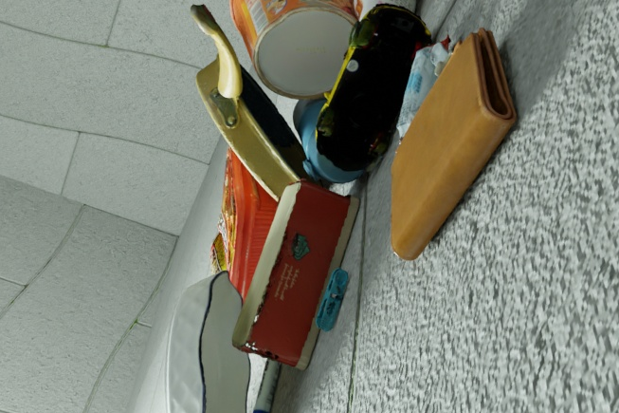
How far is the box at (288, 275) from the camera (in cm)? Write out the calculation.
Opposite edges: (322, 188), (266, 357)
Physical size parallel to the image plane ~ 16.9 cm
Apparent size = sqrt((322 - 266)**2 + (357 - 188)**2) = 178 px
Focal length ~ 870 px
Distance from the camera = focal length * physical size / apparent size = 870 * 16.9 / 178 = 82.6 cm
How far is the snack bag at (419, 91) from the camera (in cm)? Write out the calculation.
Opposite edges: (449, 37), (396, 129)
Physical size parallel to the image plane ~ 8.4 cm
Apparent size = sqrt((449 - 396)**2 + (129 - 37)**2) = 106 px
Distance from the camera = focal length * physical size / apparent size = 870 * 8.4 / 106 = 68.9 cm
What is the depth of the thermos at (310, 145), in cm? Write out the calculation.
Opposite edges: (299, 100), (345, 183)
Physical size parallel to the image plane ~ 9.9 cm
Apparent size = sqrt((345 - 299)**2 + (183 - 100)**2) = 95 px
Distance from the camera = focal length * physical size / apparent size = 870 * 9.9 / 95 = 90.7 cm
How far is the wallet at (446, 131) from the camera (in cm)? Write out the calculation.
Opposite edges: (501, 59), (392, 246)
Physical size parallel to the image plane ~ 14.5 cm
Apparent size = sqrt((501 - 392)**2 + (246 - 59)**2) = 216 px
Distance from the camera = focal length * physical size / apparent size = 870 * 14.5 / 216 = 58.4 cm
